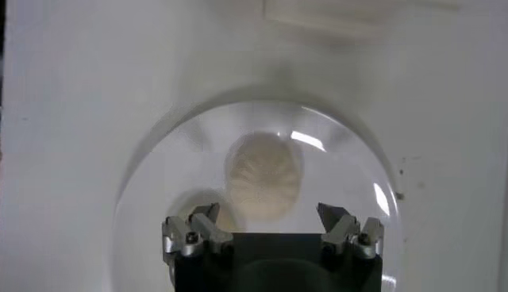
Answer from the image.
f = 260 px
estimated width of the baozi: 9 centimeters
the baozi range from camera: 29 centimeters
